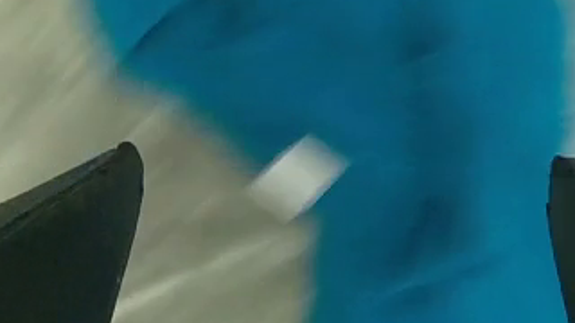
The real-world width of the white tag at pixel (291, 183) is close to 3.7 centimeters.
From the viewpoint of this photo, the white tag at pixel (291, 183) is 31.3 centimeters away.
